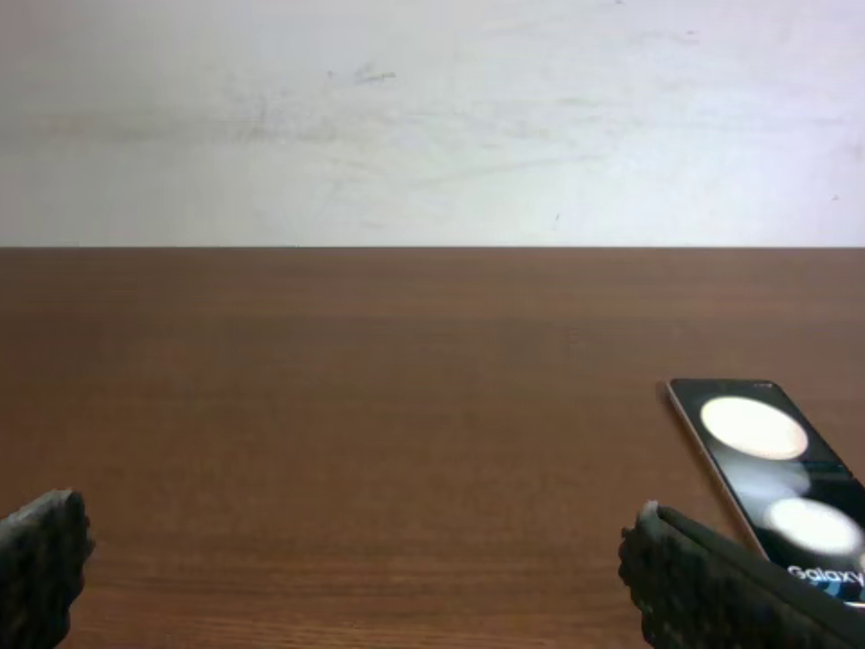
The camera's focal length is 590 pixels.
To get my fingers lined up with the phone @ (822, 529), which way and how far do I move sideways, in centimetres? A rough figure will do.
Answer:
right by 23
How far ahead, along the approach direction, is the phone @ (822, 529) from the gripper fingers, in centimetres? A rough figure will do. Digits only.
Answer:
15
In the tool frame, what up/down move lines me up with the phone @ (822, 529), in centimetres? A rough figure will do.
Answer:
down by 15
